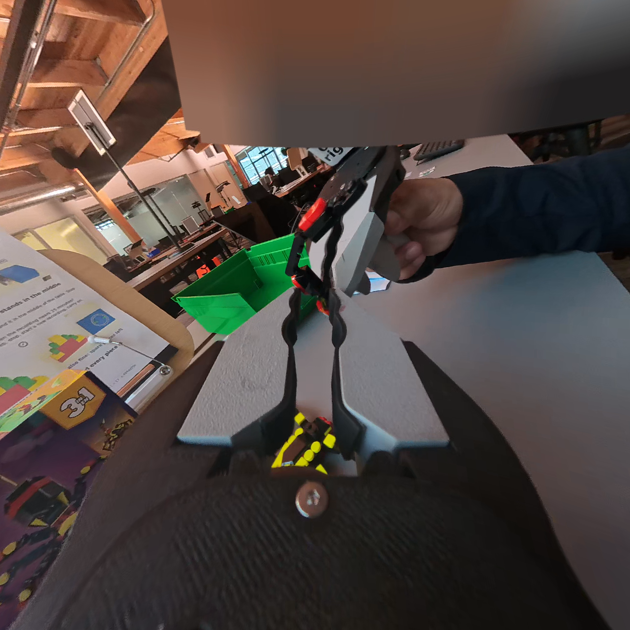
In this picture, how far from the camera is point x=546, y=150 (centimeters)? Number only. 182
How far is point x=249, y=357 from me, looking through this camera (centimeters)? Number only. 9
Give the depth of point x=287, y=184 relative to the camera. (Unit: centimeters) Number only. 369
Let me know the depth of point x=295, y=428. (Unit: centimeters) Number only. 24
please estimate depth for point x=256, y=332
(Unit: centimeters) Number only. 10
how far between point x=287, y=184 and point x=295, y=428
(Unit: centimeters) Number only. 397
